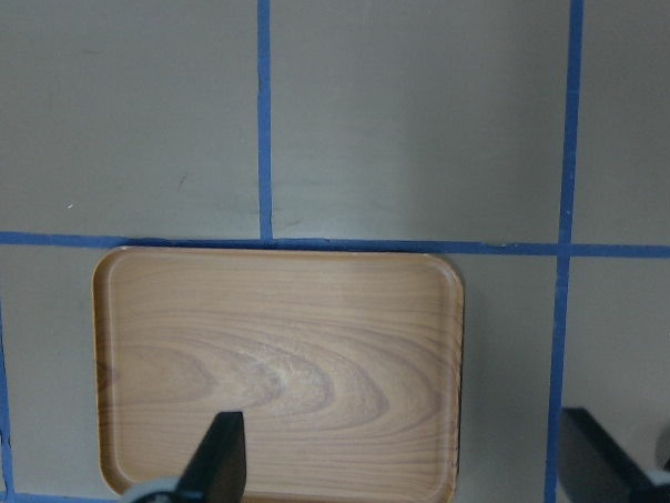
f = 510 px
Prompt: Would the gripper have to move left or right to meet the tray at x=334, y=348?
Response: From what I can see, left.

Prompt: How far is the tray beyond where the jaws currently end, along the gripper axis, in centimeters?
Response: 27.1 centimeters more.

